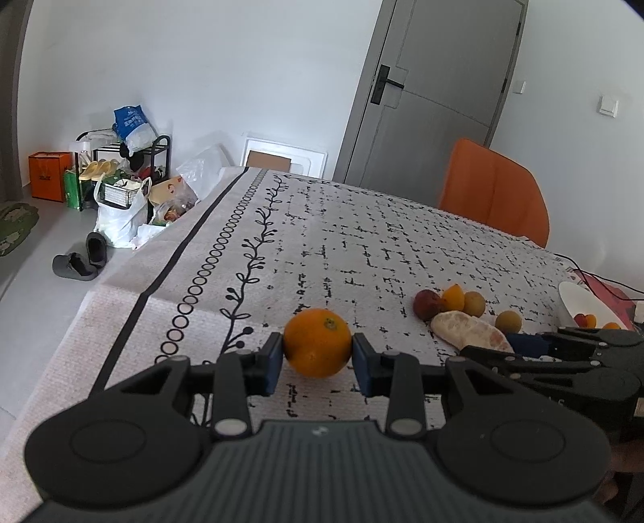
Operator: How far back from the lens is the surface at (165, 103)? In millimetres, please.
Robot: 1391 mm
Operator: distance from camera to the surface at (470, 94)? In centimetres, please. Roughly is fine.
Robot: 139 cm
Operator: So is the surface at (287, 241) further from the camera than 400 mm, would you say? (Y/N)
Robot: N
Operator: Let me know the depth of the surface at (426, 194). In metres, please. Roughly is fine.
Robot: 1.74 m
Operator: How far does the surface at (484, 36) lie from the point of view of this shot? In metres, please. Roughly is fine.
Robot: 1.16 m
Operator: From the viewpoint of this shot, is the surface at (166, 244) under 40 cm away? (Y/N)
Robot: Y
